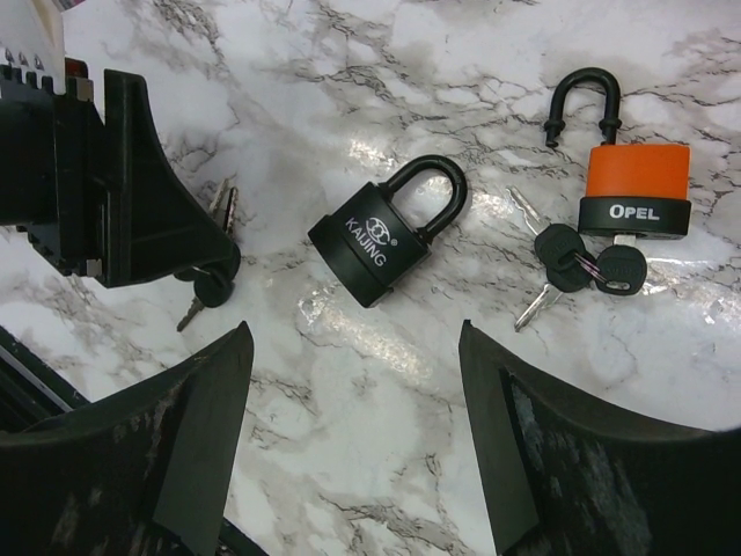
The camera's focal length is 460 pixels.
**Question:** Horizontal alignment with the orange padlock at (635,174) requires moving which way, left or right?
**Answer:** right

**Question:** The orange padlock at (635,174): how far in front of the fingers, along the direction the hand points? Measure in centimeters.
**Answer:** 8.9 cm

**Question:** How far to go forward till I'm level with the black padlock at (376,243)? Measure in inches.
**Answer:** 3.6 in

